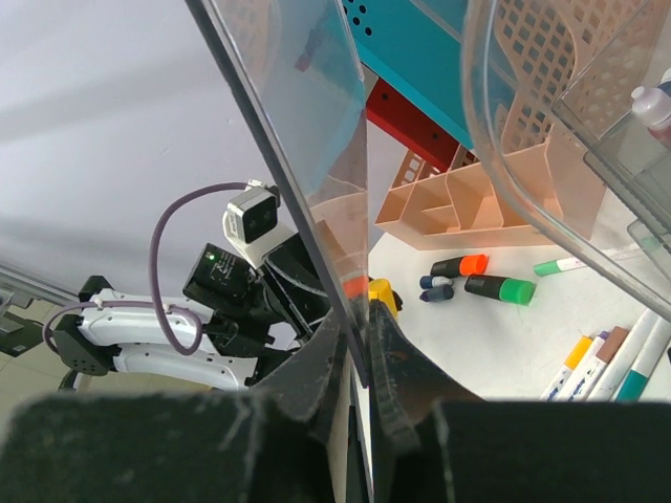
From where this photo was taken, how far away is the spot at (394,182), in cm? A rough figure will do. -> 72 cm.
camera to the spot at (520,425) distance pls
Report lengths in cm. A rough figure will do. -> 3 cm.
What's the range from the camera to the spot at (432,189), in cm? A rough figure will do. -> 62 cm.
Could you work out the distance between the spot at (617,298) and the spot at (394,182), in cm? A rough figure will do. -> 40 cm.
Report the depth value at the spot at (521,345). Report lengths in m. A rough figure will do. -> 0.45 m.
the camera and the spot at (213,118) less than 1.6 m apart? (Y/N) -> Y.
